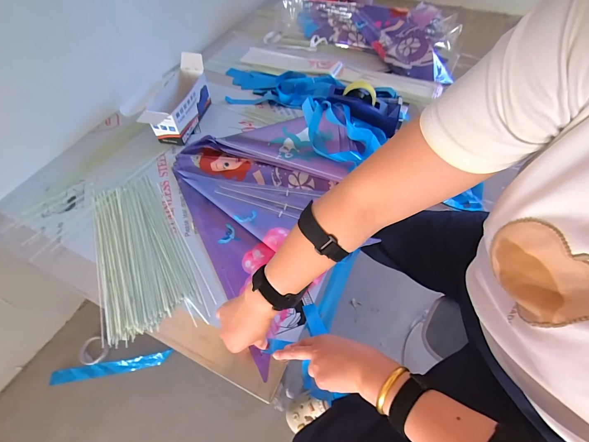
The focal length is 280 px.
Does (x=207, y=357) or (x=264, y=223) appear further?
(x=264, y=223)

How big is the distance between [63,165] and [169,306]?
55.4 centimetres

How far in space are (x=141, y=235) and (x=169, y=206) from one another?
0.093 m

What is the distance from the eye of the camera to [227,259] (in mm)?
588

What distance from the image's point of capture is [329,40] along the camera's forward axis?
1.110m

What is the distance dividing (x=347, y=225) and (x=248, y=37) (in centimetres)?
116.0

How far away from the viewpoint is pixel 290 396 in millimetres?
848

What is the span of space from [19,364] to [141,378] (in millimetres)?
394

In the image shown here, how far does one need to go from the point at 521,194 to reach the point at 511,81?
0.089 meters

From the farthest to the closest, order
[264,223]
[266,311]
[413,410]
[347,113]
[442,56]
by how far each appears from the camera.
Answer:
[442,56] > [347,113] > [264,223] > [266,311] > [413,410]

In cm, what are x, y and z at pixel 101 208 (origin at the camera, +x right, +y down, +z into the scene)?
(-45.1, -2.9, 65.2)

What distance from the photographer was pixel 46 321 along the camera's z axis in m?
0.917

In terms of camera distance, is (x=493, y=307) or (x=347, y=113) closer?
(x=493, y=307)

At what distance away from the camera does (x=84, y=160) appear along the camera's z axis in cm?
78.6

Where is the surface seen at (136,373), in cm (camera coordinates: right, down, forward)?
(-50.5, 48.8, 89.7)

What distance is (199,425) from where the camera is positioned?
0.850 meters

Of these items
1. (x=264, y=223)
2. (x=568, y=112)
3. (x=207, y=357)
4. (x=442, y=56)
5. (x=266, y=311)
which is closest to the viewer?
(x=568, y=112)

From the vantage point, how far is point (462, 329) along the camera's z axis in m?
0.566

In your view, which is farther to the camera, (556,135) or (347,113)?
(347,113)

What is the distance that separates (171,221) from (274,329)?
13.55 inches

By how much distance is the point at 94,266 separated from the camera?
592 mm

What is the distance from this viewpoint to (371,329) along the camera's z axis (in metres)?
0.947

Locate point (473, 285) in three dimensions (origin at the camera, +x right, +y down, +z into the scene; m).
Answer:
(0.228, 0.082, 0.363)
